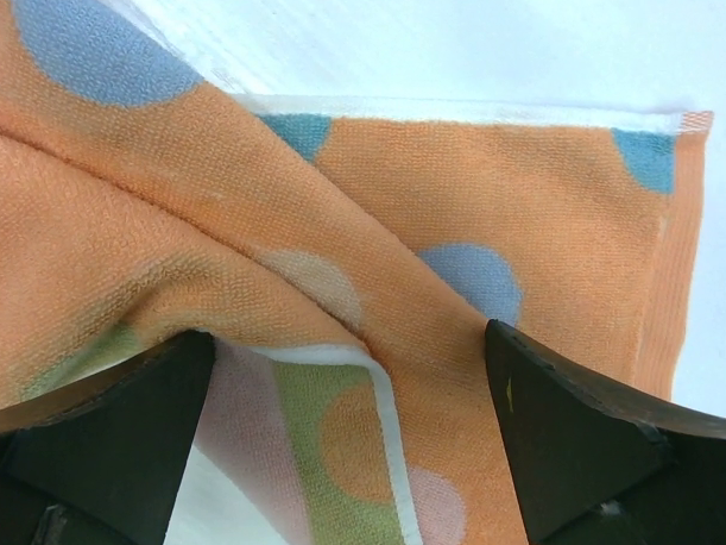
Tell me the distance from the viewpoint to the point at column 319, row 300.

13.9 cm.

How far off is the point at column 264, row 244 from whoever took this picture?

13.2 cm.

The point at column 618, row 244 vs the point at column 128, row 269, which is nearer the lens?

The point at column 128, row 269.

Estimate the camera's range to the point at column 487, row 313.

15.4 cm.

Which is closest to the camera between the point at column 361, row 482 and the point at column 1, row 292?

The point at column 1, row 292.

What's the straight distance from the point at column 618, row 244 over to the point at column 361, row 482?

11.7 cm.

